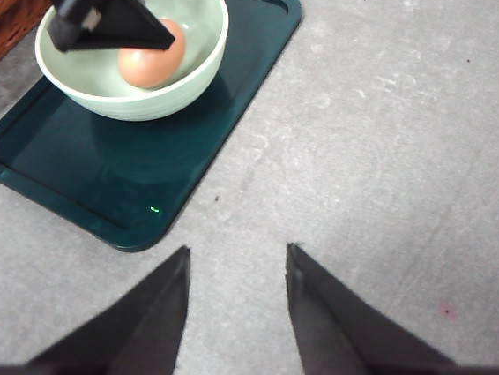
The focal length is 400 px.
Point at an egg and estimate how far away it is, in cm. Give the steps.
Position in the image: (145, 68)
Edges: (124, 79), (183, 33)
Apparent span = √((183 − 124)² + (79 − 33)²) = 75 px
True span ≈ 5.5 cm
Depth = focal length × true span / apparent span = 400 × 5.5 / 75 = 29.3 cm
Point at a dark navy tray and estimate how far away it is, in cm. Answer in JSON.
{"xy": [120, 178], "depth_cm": 28.5}
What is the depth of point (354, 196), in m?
0.276
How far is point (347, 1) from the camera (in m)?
0.369
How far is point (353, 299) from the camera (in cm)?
9.0
